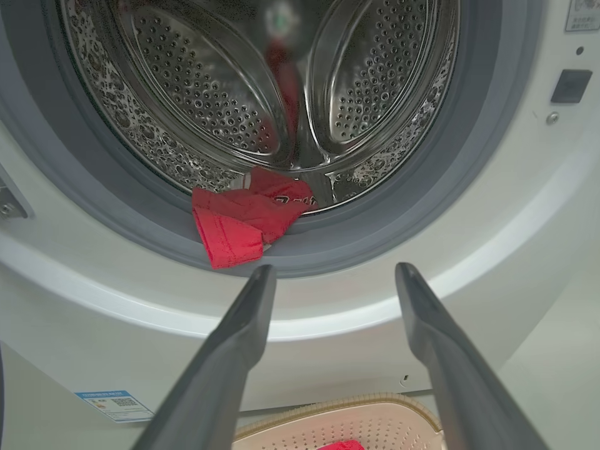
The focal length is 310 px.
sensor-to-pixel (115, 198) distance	25 cm
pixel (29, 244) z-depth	26 cm
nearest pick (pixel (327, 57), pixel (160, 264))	Pixel (160, 264)
